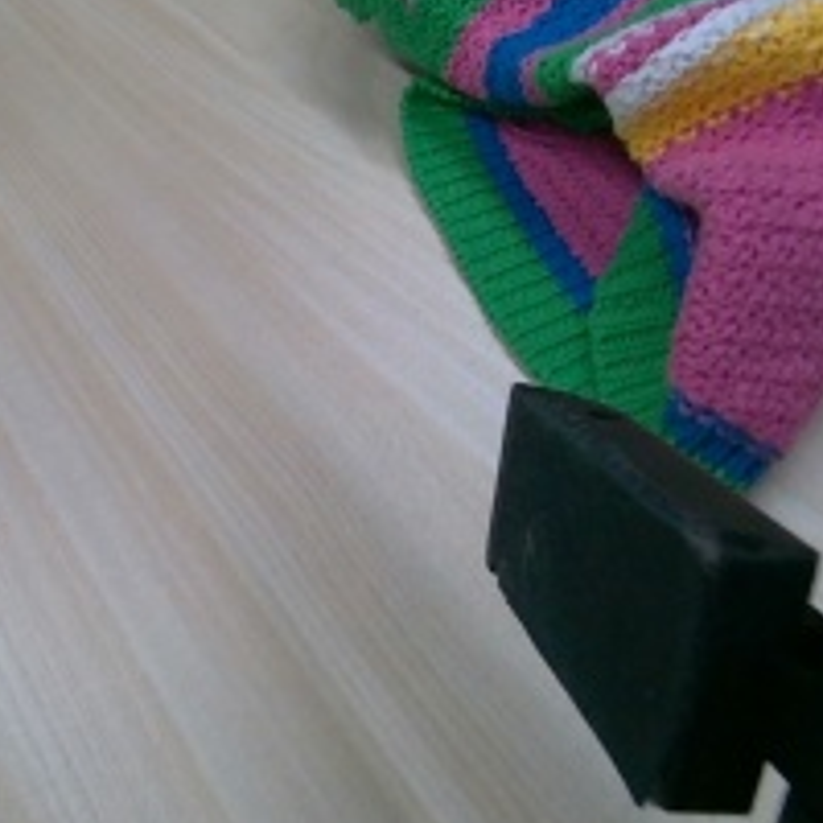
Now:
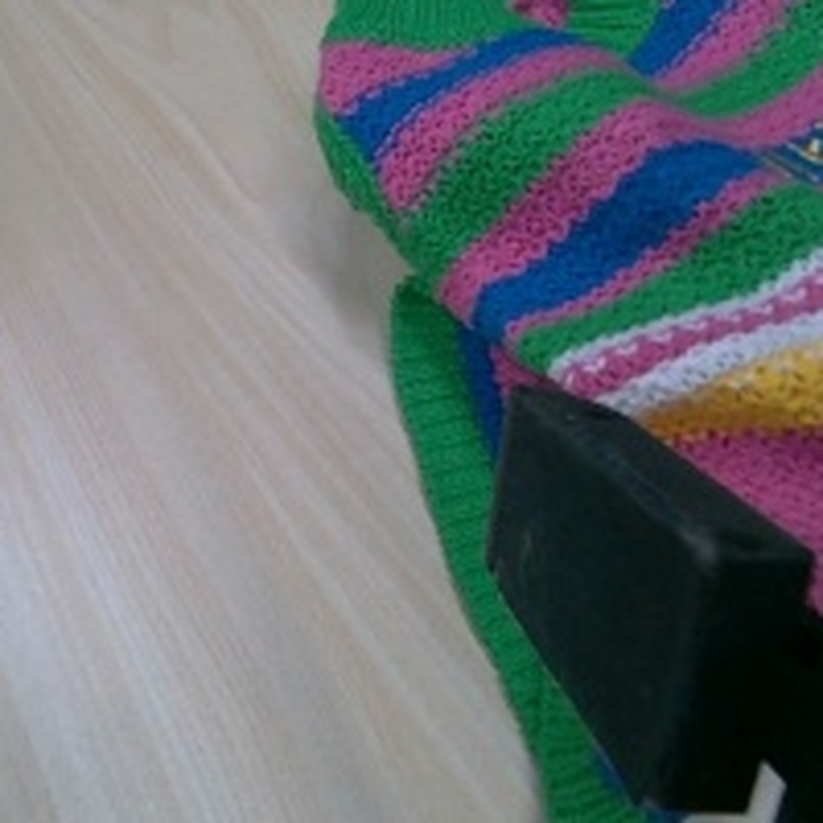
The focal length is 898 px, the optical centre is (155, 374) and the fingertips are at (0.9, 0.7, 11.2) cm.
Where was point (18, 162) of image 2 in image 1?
[18, 64]
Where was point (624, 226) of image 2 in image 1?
out of view
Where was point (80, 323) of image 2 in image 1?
[94, 184]
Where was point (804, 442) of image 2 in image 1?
out of view
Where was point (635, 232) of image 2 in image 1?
out of view
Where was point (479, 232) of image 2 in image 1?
[483, 0]
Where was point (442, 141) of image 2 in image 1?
out of view
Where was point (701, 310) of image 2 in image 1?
out of view
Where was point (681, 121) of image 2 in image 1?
out of view
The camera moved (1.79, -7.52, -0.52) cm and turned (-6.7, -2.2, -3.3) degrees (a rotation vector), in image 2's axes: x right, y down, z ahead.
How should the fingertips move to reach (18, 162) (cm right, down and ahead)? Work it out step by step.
Match in image 1: (18, 64)
Lens distortion: small
With the camera's turn undone = (18, 64) rotated by (6.7, 2.2, 3.3) degrees = (69, -64)
Shift in y = -64 - 162 = -226 px
Pixels from centre = -64 - 374 = -438 px
Depth = (focal length × move down - pixels from centre × move ahead) / shift = (898 × (-7.52) - (-438) × (-0.52)) / (-226) = (-6752.96 - 227.76) / (-226) = -6980.72 / (-226) = 30.9 cm
Right of the camera = (x - centre x) × depth / focal length = (18 - 155) × 30.9 / 898 = -4.7 cm
Down from the camera = (y - centre y) × depth / focal length = (162 - 374) × 30.9 / 898 = -7.3 cm
Offset = (right, down, depth) - fingertips = (-4.7, -7.3, 30.9) - (0.9, 0.7, 11.2) = (-5.6, -8.0, 19.7) cm
Would the fingertips close on that exact spot? no
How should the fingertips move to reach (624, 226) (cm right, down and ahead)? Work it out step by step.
Match in image 1: out of view, so can't triangulate
Depth ≈ 18.1 cm
Right of the camera = (x - centre x) × depth / focal length = (624 - 155) × 18.1 / 898 = 9.5 cm
Down from the camera = (y - centre y) × depth / focal length = (226 - 374) × 18.1 / 898 = -3.0 cm
Offset = (right, down, depth) - fingertips = (9.5, -3.0, 18.1) - (0.9, 0.7, 11.2) = (8.6, -3.7, 6.9) cm
Would the fingertips close on that exact spot? no
